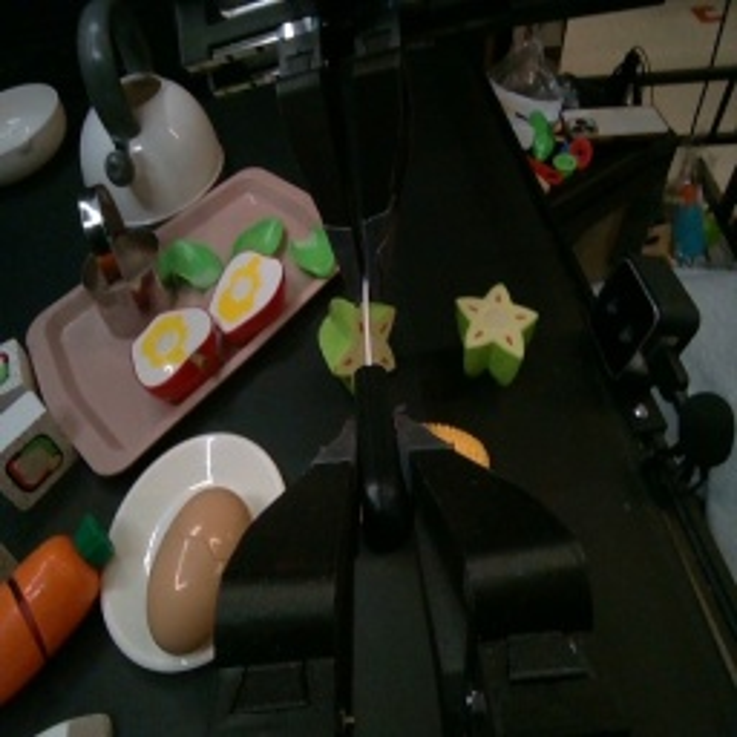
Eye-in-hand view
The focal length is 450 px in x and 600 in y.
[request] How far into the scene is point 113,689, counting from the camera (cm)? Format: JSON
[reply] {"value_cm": 20.9}
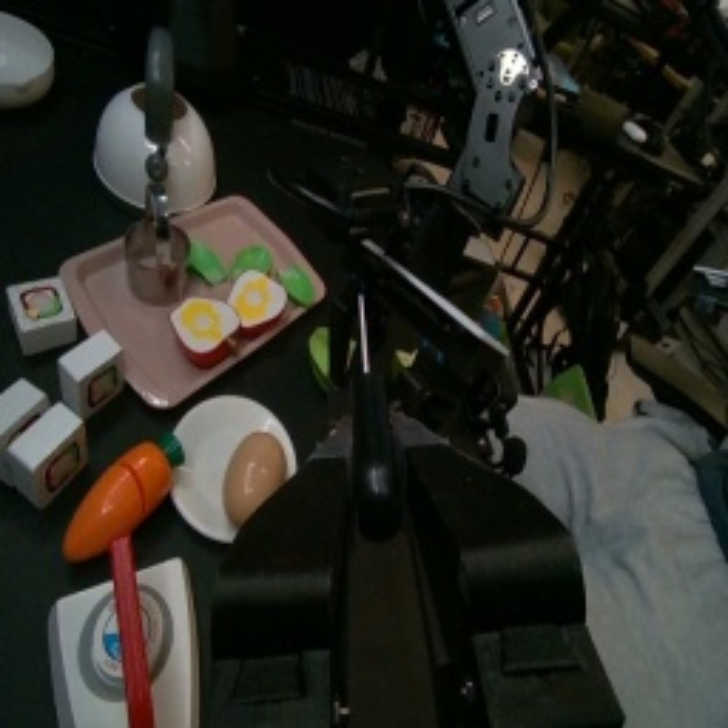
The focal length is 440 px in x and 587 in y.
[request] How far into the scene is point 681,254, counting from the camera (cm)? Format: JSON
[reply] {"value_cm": 146.9}
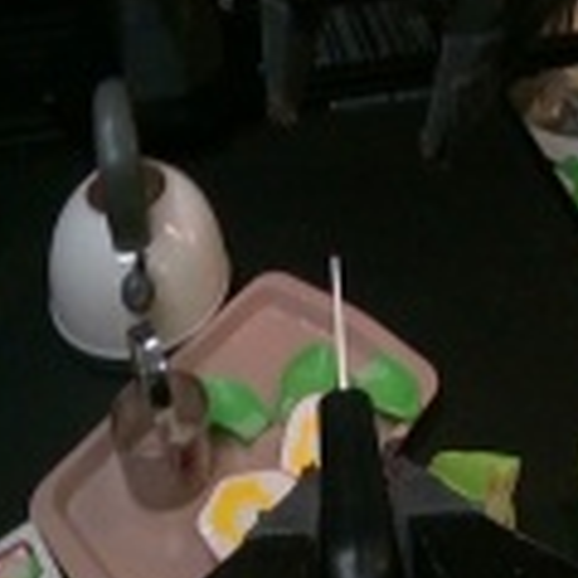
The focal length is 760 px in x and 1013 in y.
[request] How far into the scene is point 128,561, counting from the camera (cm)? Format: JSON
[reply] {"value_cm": 40.6}
